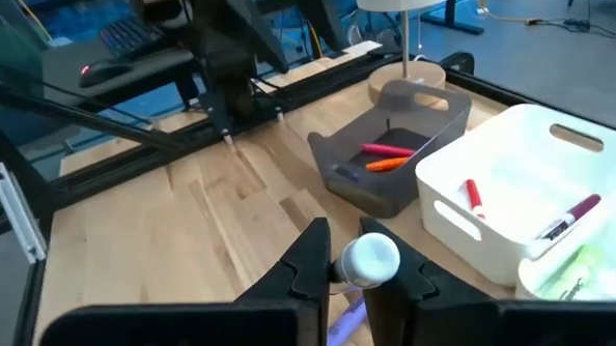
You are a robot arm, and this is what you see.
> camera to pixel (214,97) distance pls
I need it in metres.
approximately 0.699 metres
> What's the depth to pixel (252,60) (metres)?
approximately 0.576 metres
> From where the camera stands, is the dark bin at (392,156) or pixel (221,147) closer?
the dark bin at (392,156)
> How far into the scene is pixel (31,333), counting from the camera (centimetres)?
approximately 38.6 centimetres
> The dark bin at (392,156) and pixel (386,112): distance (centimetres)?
approximately 8.2 centimetres
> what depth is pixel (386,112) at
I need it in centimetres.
approximately 53.6 centimetres
